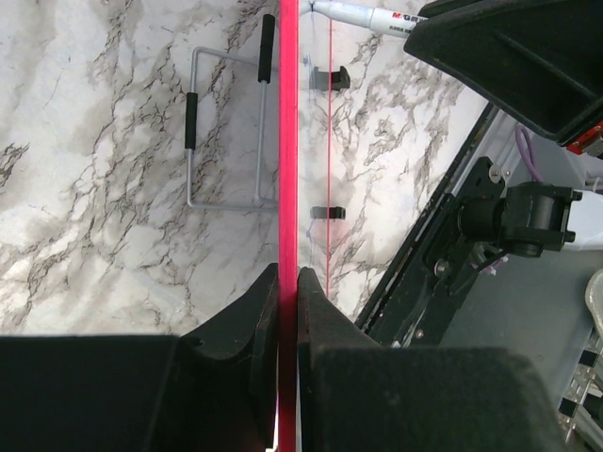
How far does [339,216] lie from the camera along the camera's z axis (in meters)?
0.40

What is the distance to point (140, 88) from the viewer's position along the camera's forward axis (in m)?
0.33

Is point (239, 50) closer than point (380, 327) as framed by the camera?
Yes

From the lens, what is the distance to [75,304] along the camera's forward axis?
316 mm

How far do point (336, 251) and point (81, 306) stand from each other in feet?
0.88

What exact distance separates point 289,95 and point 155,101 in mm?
270

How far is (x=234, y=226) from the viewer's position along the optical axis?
1.250ft

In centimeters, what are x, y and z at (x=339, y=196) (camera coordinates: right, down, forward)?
(4.3, -4.1, 44.2)

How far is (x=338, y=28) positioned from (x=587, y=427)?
0.85 metres

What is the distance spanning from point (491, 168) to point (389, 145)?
7.80 inches

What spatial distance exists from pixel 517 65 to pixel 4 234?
36.3cm

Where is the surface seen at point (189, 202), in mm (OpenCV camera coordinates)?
(-109, -26, 353)

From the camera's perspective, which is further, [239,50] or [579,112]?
[239,50]

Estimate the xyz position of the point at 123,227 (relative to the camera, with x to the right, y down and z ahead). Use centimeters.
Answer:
(-16.2, -0.3, 33.1)

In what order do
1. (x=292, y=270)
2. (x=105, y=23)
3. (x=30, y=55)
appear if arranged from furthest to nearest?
(x=105, y=23), (x=30, y=55), (x=292, y=270)

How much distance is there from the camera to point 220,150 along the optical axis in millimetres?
370

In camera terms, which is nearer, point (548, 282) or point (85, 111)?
point (85, 111)

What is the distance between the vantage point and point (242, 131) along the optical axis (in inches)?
14.95

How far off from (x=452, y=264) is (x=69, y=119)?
492mm

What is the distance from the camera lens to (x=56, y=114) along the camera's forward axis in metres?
0.30

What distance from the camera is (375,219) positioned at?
1.546 feet

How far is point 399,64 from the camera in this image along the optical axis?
0.48m

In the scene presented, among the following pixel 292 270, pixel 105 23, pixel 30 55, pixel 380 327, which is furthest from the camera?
pixel 380 327
